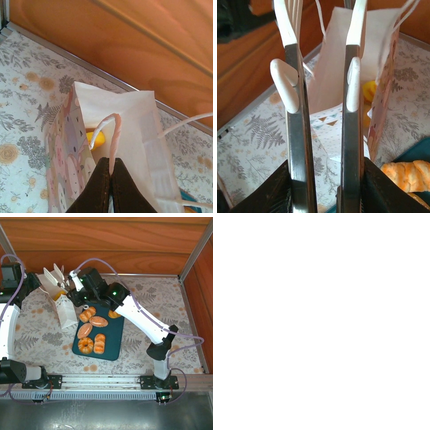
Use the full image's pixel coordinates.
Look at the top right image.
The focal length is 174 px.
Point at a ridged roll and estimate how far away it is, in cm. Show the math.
Pixel: (411, 175)
Endpoints: (410, 162), (411, 192)
Span in the image = sqrt((411 - 410)^2 + (192 - 162)^2) = 30 px
Actual span ≈ 5.7 cm
Depth = focal length * actual span / span in the image = 174 * 5.7 / 30 = 33.1 cm
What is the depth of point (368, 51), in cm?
33.1
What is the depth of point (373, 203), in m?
0.07
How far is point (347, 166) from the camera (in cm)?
7.4
